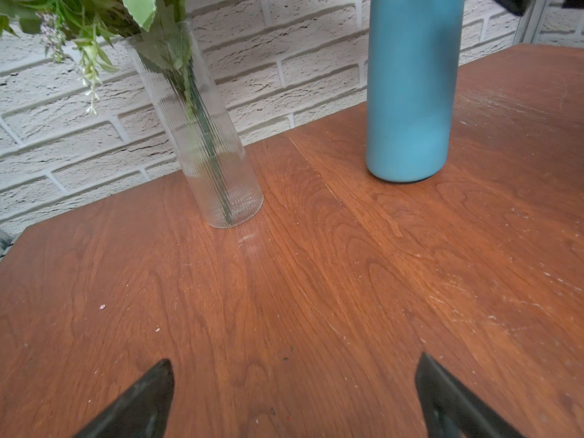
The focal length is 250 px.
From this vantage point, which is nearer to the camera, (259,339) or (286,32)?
(259,339)

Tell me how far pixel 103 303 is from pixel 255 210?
0.666ft

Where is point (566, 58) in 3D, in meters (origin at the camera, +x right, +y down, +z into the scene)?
(0.533, -0.291, 0.475)

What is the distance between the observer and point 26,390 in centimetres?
23.0

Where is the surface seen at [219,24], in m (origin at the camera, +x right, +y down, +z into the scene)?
(-0.119, -0.302, 0.420)

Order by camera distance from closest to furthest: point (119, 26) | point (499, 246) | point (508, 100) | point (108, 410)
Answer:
point (108, 410), point (119, 26), point (499, 246), point (508, 100)

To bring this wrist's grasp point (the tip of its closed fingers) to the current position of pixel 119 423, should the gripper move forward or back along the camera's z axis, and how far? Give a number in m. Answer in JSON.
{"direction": "back", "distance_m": 0.030}

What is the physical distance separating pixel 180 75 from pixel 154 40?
0.03m

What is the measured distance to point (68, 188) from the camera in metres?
0.47

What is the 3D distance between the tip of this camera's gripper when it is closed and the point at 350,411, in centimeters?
10.5

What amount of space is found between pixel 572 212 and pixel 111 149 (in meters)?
0.65

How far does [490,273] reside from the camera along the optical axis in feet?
0.69

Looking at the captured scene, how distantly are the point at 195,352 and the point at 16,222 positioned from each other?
20.32 inches

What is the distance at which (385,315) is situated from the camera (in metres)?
0.20

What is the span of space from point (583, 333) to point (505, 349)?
54 mm

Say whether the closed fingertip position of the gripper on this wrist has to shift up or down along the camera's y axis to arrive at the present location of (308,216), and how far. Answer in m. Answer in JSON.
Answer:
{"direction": "up", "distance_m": 0.056}

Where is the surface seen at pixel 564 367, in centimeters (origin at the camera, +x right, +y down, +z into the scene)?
(17.9, 9.1, 15.4)

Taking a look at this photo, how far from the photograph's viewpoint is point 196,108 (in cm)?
26.2

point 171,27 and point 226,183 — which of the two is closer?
point 171,27

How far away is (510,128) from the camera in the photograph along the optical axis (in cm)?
35.4

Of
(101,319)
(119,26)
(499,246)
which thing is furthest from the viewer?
(101,319)

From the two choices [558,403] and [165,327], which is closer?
[558,403]

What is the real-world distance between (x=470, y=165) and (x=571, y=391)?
0.799 feet

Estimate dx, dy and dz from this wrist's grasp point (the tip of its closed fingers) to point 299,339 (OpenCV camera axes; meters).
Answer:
(0.004, 0.042, 0.112)

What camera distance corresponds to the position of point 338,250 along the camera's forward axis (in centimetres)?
26.3

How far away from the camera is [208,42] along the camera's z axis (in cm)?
42.8

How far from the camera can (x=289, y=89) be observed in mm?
501
